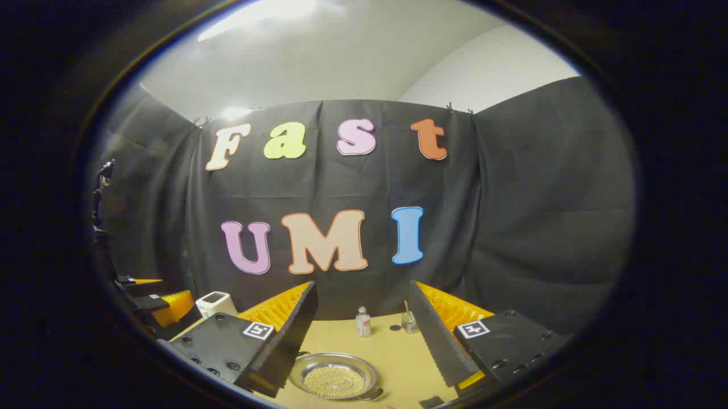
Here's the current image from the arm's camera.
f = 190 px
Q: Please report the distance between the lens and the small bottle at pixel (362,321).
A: About 60.5 cm
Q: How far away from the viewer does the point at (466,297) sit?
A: About 82.4 cm
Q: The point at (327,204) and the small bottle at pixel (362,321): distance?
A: About 59.5 cm
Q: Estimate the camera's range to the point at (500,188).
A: About 77.8 cm
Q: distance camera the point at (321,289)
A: About 76.7 cm
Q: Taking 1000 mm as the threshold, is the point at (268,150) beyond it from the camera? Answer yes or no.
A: No
